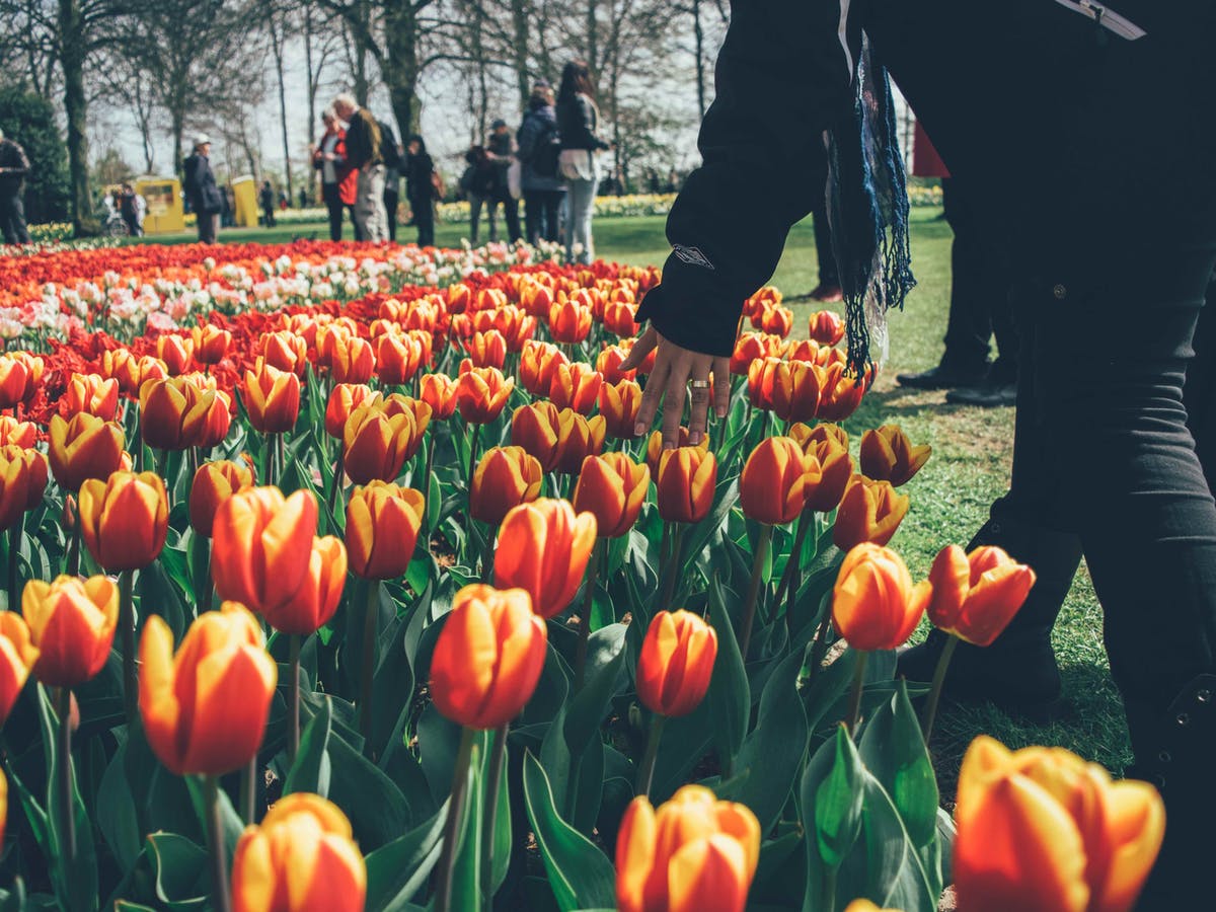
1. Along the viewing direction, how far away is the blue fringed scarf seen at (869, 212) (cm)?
224.6 cm from the camera.
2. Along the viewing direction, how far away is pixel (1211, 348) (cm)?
194.9 cm from the camera.
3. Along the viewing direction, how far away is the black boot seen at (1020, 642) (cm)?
221.1 cm from the camera.
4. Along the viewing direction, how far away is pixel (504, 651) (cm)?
133.6 cm from the camera.
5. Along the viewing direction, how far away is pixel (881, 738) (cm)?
162.1 cm from the camera.
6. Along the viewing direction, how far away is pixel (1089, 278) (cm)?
180.3 cm from the camera.
